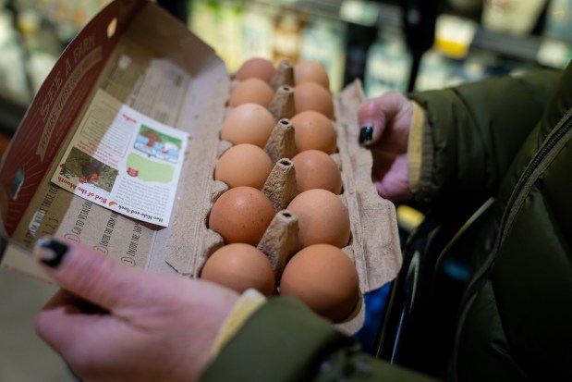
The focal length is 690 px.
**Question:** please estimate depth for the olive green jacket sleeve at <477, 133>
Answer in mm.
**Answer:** 515 mm

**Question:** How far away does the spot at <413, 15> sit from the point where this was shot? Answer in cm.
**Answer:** 71.1 cm

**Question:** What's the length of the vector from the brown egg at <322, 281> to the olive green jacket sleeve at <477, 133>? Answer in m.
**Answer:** 0.199 m

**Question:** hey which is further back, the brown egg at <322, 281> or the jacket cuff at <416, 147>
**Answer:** the jacket cuff

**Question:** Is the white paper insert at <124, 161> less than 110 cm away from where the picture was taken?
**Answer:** yes

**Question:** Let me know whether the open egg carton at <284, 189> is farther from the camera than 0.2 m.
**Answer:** yes

